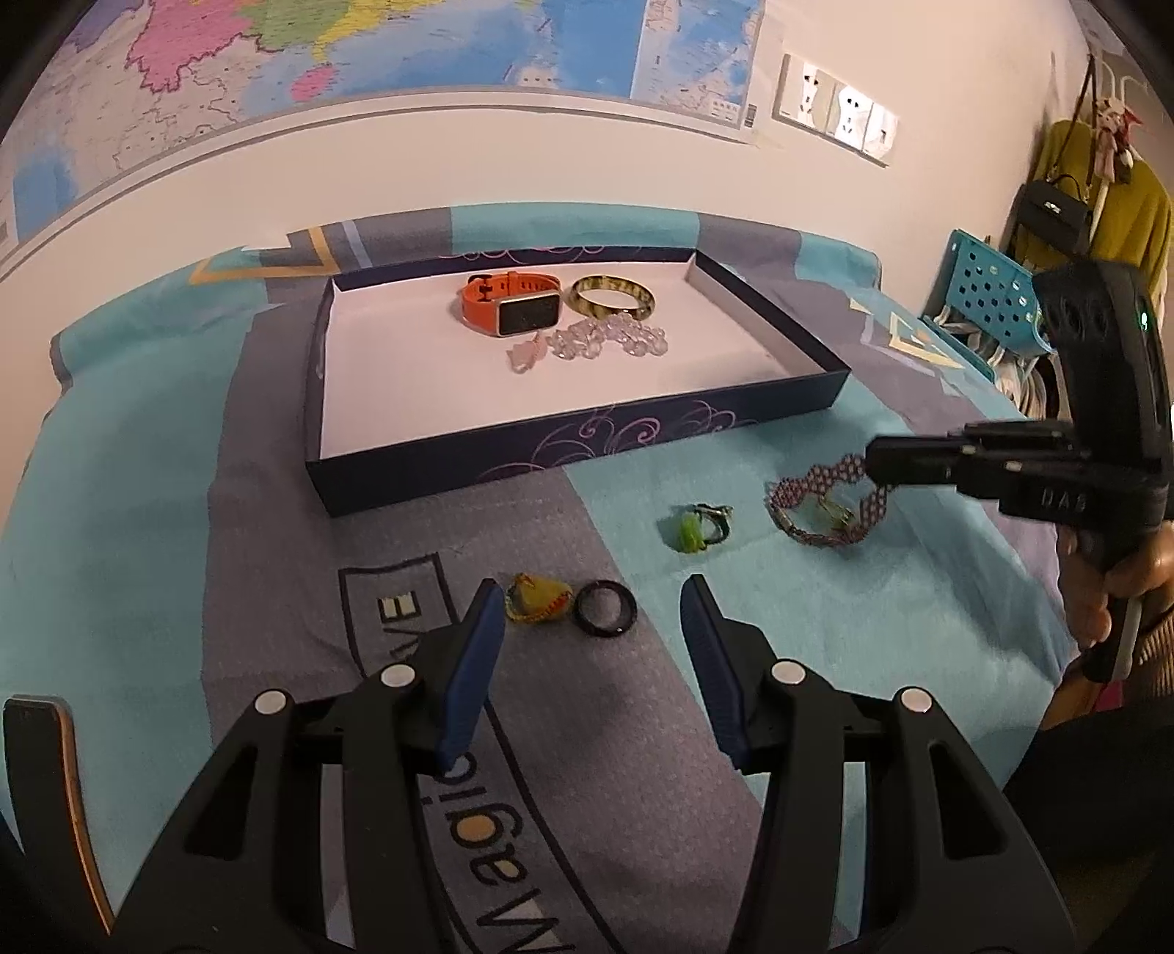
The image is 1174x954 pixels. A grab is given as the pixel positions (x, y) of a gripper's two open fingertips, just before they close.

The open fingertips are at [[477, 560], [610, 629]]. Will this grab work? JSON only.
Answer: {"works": true}

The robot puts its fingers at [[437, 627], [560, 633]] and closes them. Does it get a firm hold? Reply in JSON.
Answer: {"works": false, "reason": "slips"}

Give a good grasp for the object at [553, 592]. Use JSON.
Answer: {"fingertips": [[480, 593], [599, 605]]}

